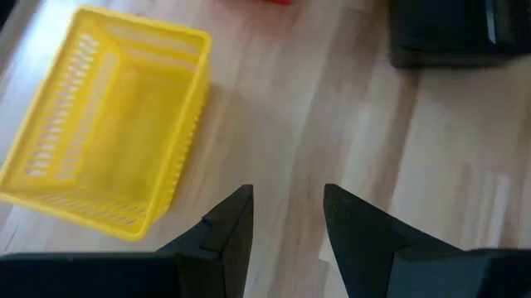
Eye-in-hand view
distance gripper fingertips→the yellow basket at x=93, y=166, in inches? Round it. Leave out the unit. 9
